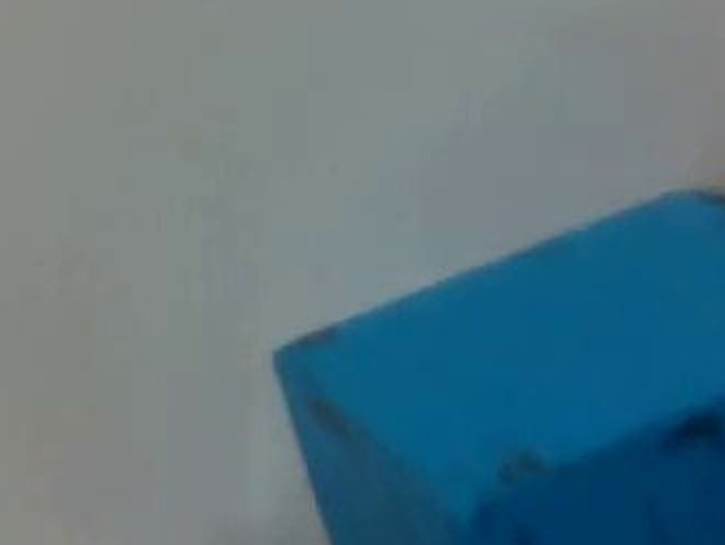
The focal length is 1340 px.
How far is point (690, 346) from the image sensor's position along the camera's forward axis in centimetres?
10.4

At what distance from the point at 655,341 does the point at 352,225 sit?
0.04 meters

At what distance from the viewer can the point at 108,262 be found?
128 millimetres

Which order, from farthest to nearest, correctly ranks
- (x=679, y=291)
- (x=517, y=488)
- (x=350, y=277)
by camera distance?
1. (x=350, y=277)
2. (x=679, y=291)
3. (x=517, y=488)

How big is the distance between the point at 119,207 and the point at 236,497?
0.105ft

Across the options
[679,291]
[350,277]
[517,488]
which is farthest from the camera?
[350,277]

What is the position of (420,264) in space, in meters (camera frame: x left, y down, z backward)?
(-0.006, -0.001, -0.139)

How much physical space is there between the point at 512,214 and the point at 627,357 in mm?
38

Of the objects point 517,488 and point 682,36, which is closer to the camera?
point 517,488

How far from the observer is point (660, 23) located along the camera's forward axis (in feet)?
0.47

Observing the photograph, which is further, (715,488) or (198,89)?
(198,89)

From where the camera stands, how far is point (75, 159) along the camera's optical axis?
0.13m

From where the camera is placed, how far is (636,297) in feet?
0.39

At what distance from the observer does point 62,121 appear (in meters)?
0.12

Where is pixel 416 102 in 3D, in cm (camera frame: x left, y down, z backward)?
(-0.5, -1.7, -13.6)

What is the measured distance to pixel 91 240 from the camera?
0.419 feet

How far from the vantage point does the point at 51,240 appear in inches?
4.98

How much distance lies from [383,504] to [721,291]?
3.3cm

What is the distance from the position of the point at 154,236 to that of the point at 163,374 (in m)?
0.01

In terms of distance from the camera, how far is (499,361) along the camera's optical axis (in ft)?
0.37

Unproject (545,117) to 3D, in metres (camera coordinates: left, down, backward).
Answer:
(-0.019, -0.016, -0.141)
